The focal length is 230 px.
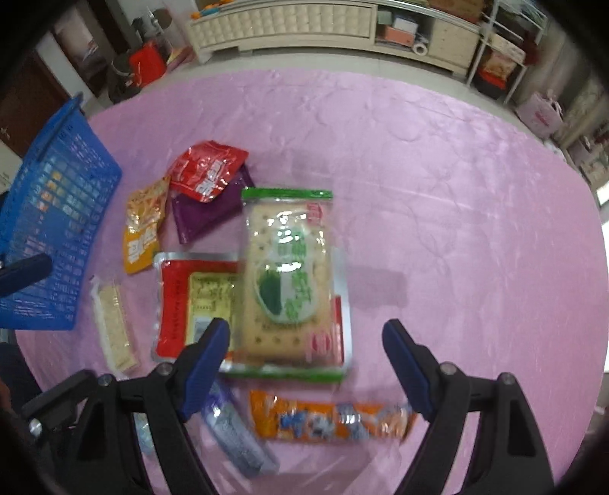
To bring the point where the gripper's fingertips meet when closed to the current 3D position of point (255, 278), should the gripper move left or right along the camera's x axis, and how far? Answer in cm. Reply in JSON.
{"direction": "left", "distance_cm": 3.1}

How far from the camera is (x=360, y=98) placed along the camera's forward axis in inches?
8.38

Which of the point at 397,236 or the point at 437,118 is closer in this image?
the point at 397,236

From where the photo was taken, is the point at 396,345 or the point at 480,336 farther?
the point at 480,336

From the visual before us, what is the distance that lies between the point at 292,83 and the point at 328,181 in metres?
0.17

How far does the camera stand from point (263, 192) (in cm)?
16.6

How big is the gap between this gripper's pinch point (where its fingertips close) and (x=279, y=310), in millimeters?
18

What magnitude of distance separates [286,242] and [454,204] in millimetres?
147

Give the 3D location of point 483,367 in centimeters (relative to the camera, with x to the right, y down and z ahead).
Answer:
(13.9, 8.4, 12.7)

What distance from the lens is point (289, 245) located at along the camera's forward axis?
0.14m

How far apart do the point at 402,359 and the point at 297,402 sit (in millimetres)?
77

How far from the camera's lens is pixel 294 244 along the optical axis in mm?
144

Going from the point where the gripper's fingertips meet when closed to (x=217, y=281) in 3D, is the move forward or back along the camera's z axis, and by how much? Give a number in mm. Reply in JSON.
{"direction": "forward", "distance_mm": 25}

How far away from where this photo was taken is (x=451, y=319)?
0.14 metres

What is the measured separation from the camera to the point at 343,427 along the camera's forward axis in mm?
112

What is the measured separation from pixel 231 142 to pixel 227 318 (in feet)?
0.56

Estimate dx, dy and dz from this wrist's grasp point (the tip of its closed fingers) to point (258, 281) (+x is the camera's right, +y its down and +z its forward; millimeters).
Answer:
(-29, -23, 8)

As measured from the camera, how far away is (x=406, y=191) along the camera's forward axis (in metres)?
0.17

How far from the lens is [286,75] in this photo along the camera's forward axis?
23.9 centimetres

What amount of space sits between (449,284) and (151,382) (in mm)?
187

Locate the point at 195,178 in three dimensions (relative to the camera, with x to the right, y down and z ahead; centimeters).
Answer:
(-9.6, -7.1, 17.9)

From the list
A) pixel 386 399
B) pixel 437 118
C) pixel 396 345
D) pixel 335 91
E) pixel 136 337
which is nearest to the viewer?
pixel 396 345

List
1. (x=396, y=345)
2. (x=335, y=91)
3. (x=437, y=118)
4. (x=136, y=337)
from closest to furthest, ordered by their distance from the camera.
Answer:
(x=396, y=345), (x=136, y=337), (x=437, y=118), (x=335, y=91)

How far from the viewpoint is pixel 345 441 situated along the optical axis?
0.12m

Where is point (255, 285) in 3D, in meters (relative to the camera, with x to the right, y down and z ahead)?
(-0.030, 0.016, 0.137)

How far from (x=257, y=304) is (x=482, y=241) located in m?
0.18

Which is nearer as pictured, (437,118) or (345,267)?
(345,267)
